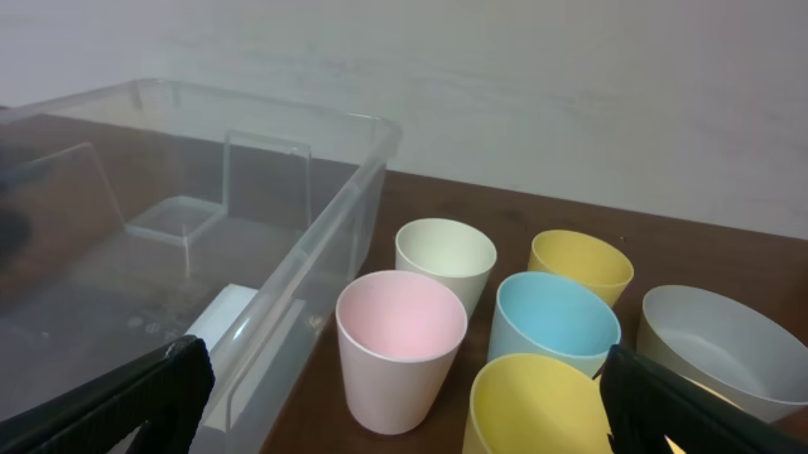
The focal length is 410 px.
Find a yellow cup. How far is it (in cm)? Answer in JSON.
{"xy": [571, 254], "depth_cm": 35.1}
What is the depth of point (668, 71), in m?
0.511
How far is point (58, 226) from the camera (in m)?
0.341
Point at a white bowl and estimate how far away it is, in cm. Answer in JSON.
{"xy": [705, 336], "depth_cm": 36.6}
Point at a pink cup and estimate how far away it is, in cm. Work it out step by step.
Pixel: (402, 322)
Opposite edges: (355, 417), (420, 275)
Span in pixels = √((420 - 355)² + (417 - 275)²) = 156 px
Actual span ≈ 9.9 cm
Distance from the camera = focal length × actual span / span in pixels = 410 × 9.9 / 156 = 26.0 cm
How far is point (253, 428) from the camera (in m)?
0.222
